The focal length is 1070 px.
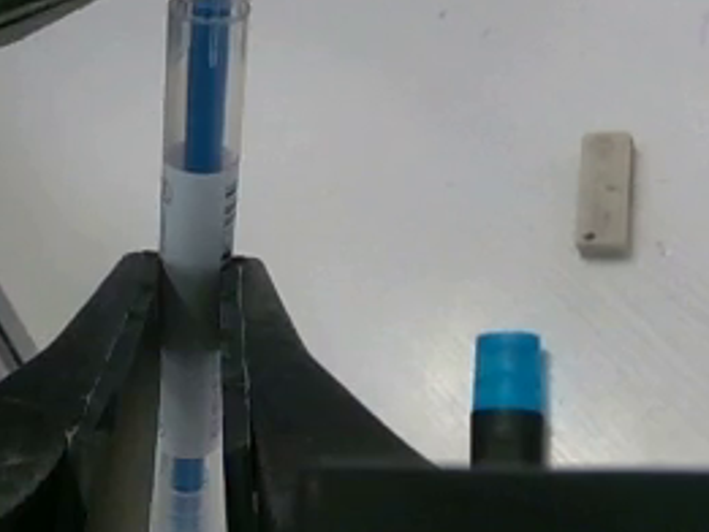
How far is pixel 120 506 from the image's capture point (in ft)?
0.317

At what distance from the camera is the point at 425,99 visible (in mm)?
519

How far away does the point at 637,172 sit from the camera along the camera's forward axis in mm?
467

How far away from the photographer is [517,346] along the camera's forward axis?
43.4 cm

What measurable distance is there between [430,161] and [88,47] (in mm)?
240

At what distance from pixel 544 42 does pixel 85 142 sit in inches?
9.98

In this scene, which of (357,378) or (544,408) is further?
(357,378)

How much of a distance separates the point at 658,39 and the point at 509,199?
102 millimetres

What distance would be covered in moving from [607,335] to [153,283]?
33.3 centimetres

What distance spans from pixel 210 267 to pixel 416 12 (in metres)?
0.430

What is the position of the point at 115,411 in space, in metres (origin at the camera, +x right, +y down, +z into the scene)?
(-0.021, 0.012, 0.092)

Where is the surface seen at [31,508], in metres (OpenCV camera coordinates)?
(-0.020, 0.015, 0.065)

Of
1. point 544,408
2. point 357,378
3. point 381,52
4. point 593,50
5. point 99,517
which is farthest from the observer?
point 381,52

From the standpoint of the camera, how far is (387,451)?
84 millimetres

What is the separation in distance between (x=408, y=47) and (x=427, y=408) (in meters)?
0.190

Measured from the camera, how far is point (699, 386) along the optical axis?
0.419 metres

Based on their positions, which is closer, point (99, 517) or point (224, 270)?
point (99, 517)

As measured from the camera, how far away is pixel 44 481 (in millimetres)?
72

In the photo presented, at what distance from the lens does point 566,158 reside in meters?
0.480

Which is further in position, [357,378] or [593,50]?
[593,50]

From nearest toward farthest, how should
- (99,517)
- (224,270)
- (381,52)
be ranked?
(99,517) < (224,270) < (381,52)

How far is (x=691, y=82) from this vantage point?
1.568 ft

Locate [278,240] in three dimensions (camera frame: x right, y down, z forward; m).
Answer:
(-0.037, -0.013, 0.510)
